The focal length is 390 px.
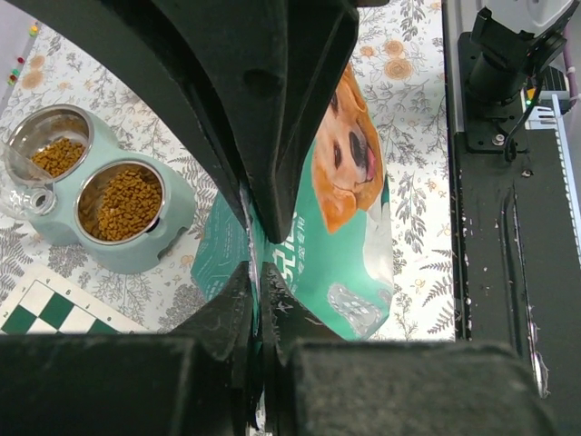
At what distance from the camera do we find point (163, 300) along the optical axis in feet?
1.564

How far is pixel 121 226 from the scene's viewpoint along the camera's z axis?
488 millimetres

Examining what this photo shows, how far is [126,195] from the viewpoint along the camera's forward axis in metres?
0.507

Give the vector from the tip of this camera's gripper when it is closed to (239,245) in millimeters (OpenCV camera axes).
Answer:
(-20, -3, 98)

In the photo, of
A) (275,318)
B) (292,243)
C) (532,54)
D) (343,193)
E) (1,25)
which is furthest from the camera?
(1,25)

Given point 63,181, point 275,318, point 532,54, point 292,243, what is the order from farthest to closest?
point 63,181 > point 532,54 > point 292,243 > point 275,318

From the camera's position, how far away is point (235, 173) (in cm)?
11.2

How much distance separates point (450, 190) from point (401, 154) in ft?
0.254

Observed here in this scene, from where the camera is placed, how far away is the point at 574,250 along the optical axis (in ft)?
1.506

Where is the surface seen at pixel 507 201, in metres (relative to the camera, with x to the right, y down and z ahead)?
(0.261, -0.020, 0.489)

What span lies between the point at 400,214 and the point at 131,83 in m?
0.445

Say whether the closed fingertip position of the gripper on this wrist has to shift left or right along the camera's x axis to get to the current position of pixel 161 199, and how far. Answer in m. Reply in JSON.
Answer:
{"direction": "left", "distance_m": 0.159}

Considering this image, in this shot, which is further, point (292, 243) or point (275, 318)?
point (292, 243)

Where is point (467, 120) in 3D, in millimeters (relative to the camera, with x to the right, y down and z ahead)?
(230, -127, 526)

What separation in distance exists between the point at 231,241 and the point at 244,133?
6.59 inches

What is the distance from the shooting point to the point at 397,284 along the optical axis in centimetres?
46.2

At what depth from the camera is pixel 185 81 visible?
86mm

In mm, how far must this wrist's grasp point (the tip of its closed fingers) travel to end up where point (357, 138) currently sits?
143

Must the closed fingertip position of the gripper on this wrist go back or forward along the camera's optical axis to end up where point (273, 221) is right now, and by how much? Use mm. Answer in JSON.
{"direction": "back", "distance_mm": 18}

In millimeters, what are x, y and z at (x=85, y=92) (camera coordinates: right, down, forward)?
(-339, -208, 623)

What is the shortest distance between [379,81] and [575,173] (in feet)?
0.895

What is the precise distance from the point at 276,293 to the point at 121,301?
43.6 cm

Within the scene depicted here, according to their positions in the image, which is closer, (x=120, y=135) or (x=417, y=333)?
(x=417, y=333)

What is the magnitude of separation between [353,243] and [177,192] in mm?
303

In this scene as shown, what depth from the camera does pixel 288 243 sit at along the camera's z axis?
18.1 cm

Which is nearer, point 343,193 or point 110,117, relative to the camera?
point 343,193

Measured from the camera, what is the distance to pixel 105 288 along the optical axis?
0.488 m
